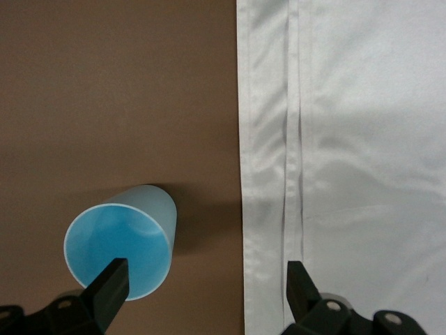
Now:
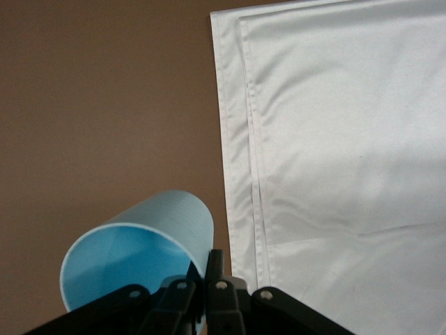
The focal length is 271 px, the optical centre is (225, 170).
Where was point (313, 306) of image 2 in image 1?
[364, 302]
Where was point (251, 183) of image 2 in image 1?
[285, 109]
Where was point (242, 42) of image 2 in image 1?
out of view
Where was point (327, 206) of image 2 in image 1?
[408, 153]
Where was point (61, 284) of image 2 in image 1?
moved
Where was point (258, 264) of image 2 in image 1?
[286, 242]
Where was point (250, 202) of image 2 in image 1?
[282, 141]
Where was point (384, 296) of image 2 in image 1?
out of view
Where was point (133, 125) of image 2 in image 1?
out of view
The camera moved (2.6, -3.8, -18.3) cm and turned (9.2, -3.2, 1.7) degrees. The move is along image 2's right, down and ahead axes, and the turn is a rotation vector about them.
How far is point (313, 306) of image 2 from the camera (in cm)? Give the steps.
Same point in image 1: (364, 302)
Lens distortion: small
Without the rotation = (364, 302) rotated by (-9.2, 3.2, -1.7) degrees = (404, 362)
Disparity in x = 404 - 313 = 91 px
Pixels from centre = 404 - 225 = 179 px
Depth = (focal length × move right - pixels from centre × move ahead) / disparity = (271 × 2.6 - 179 × (-18.3)) / 91 = (704.6 - (-3275.7)) / 91 = 3980.3 / 91 = 43.7 cm
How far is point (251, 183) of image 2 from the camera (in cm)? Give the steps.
Same point in image 1: (285, 109)
Lens distortion: small
Without the rotation = (285, 109) rotated by (-9.2, 3.2, -1.7) degrees = (298, 151)
Disparity in x = 298 - 251 = 47 px
Pixels from centre = 298 - 225 = 73 px
Depth = (focal length × move right - pixels from centre × move ahead) / disparity = (271 × 2.6 - 73 × (-18.3)) / 47 = (704.6 - (-1335.9)) / 47 = 2040.5 / 47 = 43.4 cm
